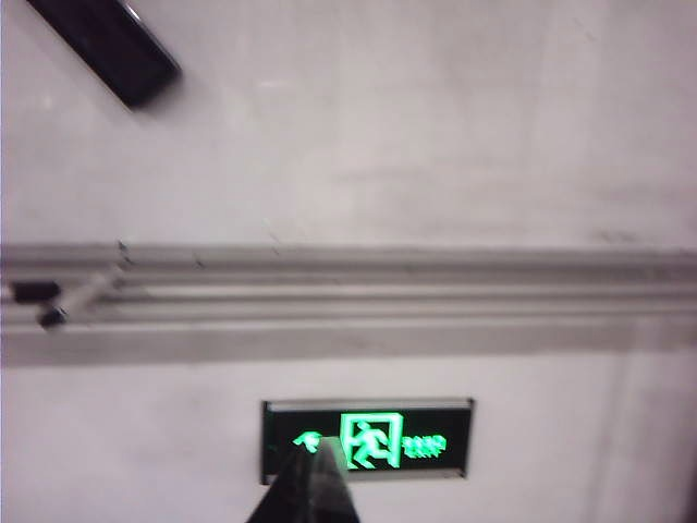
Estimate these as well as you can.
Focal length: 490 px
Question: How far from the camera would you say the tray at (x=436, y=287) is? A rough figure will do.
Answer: roughly 49 centimetres

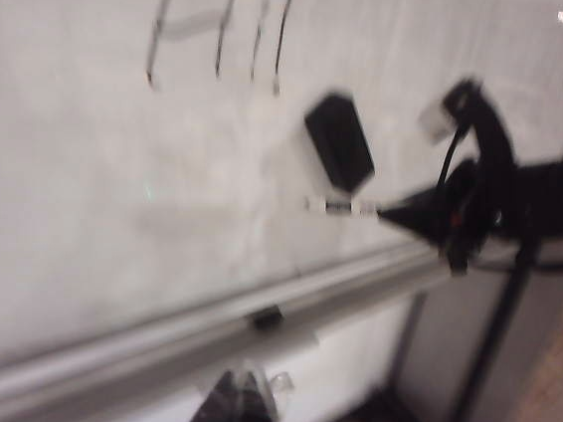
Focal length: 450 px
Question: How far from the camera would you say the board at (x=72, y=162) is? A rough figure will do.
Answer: roughly 33 centimetres

